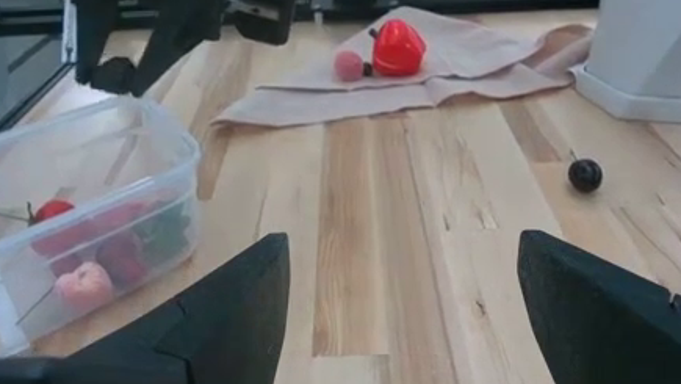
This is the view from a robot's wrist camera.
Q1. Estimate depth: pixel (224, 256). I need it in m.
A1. 0.367 m.

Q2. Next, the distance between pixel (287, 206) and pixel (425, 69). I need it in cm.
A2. 25.9 cm.

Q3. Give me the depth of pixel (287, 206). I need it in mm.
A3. 405 mm.

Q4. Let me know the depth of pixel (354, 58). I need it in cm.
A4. 56.3 cm.

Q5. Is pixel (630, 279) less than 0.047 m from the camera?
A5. Nope.

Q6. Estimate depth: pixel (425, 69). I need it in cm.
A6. 56.6 cm.

